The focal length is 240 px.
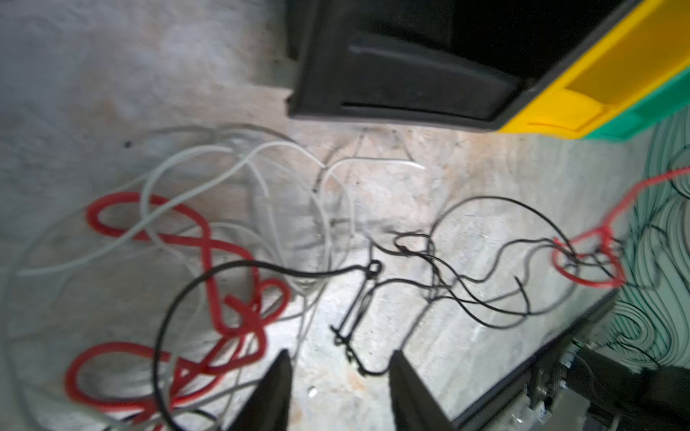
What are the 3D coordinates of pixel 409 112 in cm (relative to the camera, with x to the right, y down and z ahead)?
(2.8, -4.1, 9.7)

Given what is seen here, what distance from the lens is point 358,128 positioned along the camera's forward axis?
12.4 centimetres

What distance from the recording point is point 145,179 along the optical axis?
0.084 metres

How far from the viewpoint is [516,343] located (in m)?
0.287

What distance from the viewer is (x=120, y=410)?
9.1cm

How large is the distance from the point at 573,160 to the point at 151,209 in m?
0.383

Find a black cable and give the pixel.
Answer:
[367, 371]

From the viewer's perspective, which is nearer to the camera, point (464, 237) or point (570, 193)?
point (464, 237)

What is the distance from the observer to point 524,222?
23.9 centimetres

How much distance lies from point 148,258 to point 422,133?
0.148m

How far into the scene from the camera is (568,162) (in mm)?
268

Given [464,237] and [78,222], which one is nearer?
[78,222]

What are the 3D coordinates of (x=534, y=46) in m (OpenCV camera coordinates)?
(0.087, -0.073, 0.107)

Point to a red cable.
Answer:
[208, 257]

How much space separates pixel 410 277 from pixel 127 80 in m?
0.166

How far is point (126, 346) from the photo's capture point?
0.288ft

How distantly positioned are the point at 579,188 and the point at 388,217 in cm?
30.9

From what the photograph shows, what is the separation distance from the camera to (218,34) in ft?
0.287

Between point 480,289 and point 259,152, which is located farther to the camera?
point 480,289
